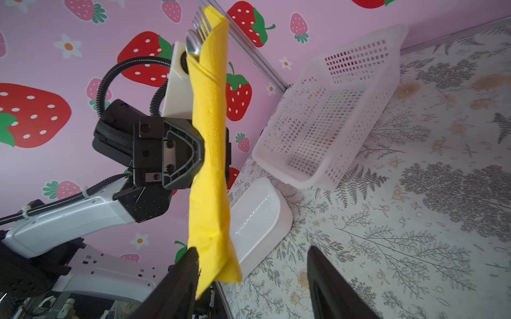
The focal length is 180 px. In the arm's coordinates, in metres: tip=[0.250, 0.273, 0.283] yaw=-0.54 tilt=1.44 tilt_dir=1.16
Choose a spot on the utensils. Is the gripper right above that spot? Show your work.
Utensils: at (197, 36)
Spot straight below the gripper: below the image
Offset right in the image ≈ 0.032 m
Offset up in the image ≈ 0.108 m
Image right, in the arm's axes = (cos(yaw), sin(yaw)) = (cos(-0.54), sin(-0.54)) = (0.858, -0.514)
Image up, in the arm's axes = (-sin(yaw), cos(yaw)) = (0.514, 0.858)
Move = offset right × image right + offset up × image up = 0.032 × (0.858, -0.514) + 0.108 × (0.514, 0.858) = (0.083, 0.076) m
Goal = tip + move = (0.250, 0.273) + (0.083, 0.076) = (0.333, 0.349) m
Length of the move = √(0.083² + 0.076²) = 0.113 m
Lined up (within 0.02 m)? 0.113 ≥ 0.02, so no
